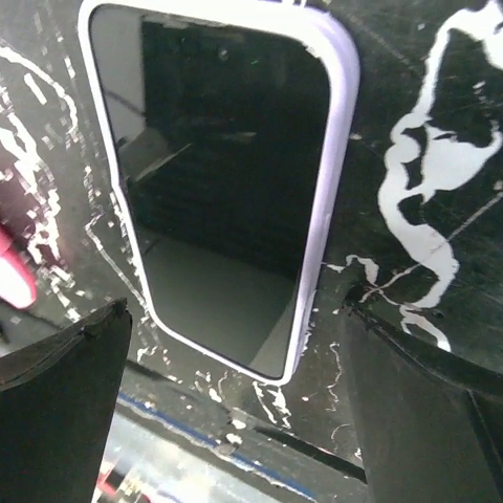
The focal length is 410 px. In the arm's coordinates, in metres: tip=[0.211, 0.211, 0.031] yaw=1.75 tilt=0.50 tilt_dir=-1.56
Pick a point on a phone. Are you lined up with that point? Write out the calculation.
Phone: at (226, 99)
Spot straight below the gripper: (253, 280)
Gap right in the image ≈ -0.010 m
Gap up in the image ≈ 0.071 m
Image right, in the arm's axes = (cos(yaw), sin(yaw)) = (cos(1.75), sin(1.75)) = (-0.178, 0.984)
Image up, in the arm's axes = (-sin(yaw), cos(yaw)) = (-0.984, -0.178)
Move = gap right × image right + gap up × image up = -0.010 × (-0.178, 0.984) + 0.071 × (-0.984, -0.178) = (-0.068, -0.022) m
Goal = tip + move = (0.211, 0.211) + (-0.068, -0.022) = (0.143, 0.189) m
Distance to move = √((-0.068)² + (-0.022)²) = 0.071 m
Lined up (within 0.02 m)? 0.071 ≥ 0.02, so no
